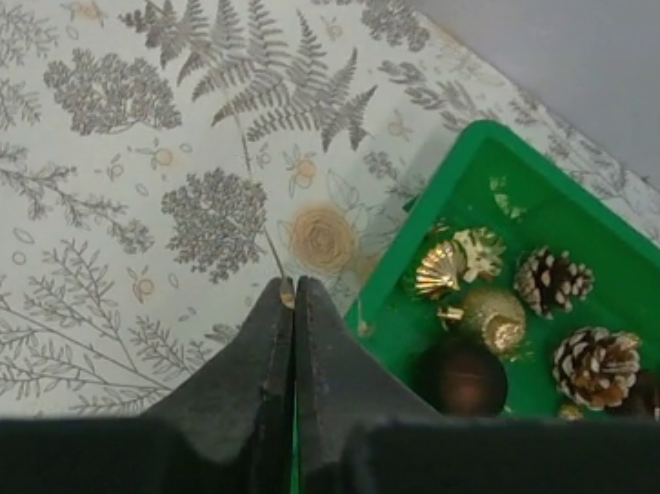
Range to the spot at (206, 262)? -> Approximately 37.2 cm.
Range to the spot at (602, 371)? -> Approximately 39.3 cm.
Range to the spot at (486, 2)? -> Approximately 44.5 cm.
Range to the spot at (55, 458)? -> Approximately 3.3 cm.
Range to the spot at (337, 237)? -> Approximately 40.2 cm.
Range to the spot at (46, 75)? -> Approximately 37.1 cm.
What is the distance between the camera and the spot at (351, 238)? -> Approximately 40.5 cm.
